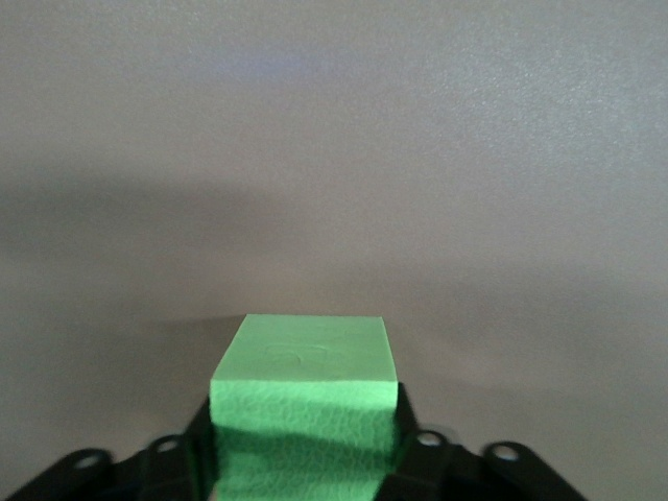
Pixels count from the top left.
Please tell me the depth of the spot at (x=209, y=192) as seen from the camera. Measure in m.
0.164 metres
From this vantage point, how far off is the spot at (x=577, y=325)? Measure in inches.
7.1 inches
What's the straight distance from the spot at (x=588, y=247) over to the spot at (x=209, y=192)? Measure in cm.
16.2 centimetres
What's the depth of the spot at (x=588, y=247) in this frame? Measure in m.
0.173 metres
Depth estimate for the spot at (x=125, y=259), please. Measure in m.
0.170 metres
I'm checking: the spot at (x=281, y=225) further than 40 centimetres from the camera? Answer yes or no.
no
